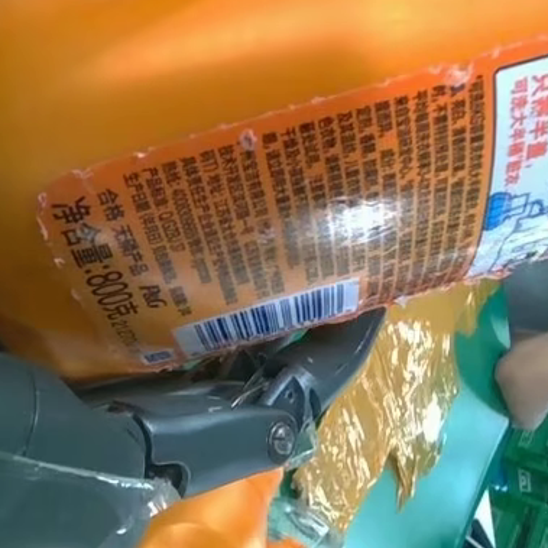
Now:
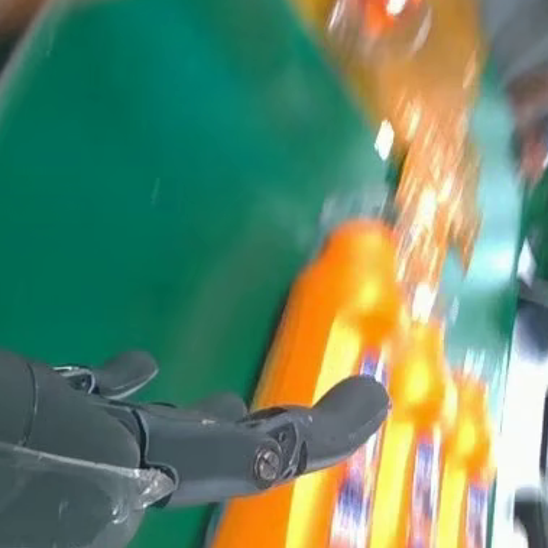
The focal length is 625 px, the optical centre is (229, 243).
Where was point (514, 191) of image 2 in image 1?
[492, 431]
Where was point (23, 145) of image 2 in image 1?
out of view
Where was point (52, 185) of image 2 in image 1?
out of view
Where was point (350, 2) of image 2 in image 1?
hidden
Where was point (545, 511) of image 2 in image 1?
out of view
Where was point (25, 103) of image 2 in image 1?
out of view
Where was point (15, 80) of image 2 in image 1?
out of view
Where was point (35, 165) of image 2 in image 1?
out of view
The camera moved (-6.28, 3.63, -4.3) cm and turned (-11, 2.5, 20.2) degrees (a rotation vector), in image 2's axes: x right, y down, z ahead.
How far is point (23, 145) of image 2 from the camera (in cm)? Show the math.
Match in image 1: out of view, so can't triangulate
Estimated depth ≈ 24.2 cm
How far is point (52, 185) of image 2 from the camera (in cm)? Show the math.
Match in image 1: out of view, so can't triangulate
Estimated depth ≈ 25.3 cm
